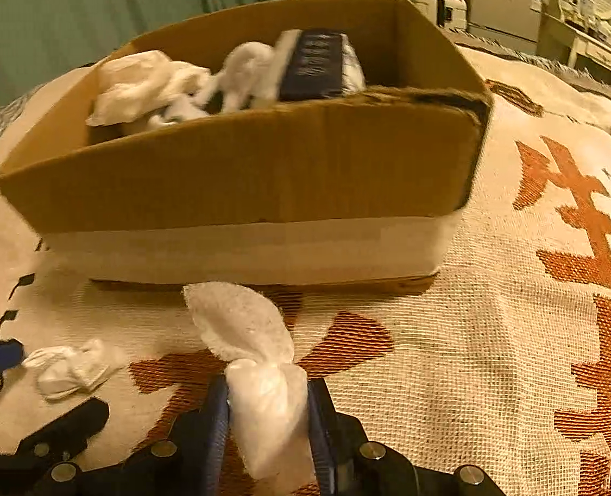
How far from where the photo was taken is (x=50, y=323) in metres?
0.183

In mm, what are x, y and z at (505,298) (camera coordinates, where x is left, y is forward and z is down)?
(-109, 156, 23)

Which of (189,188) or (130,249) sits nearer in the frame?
(189,188)

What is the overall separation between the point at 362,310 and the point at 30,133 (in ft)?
0.685

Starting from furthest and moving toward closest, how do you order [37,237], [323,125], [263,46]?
[37,237]
[263,46]
[323,125]

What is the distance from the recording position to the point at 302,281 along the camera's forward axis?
0.500 feet

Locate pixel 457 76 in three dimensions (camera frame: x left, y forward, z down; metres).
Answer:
(-0.059, 0.108, -0.068)

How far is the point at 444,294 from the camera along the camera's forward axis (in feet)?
0.540

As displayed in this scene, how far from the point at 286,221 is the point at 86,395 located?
15.5 centimetres

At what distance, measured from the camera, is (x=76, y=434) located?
102 mm

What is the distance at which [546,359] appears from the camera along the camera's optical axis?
0.132 meters

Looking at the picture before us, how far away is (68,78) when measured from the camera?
1.310 ft

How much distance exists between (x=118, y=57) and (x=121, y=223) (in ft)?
0.573

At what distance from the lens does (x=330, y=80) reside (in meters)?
0.140

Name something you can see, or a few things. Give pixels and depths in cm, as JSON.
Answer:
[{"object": "open brown cardboard box", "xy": [268, 174], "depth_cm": 10.5}]

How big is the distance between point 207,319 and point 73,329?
0.127 m

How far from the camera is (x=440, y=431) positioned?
4.72 inches

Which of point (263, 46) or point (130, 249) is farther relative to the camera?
point (263, 46)
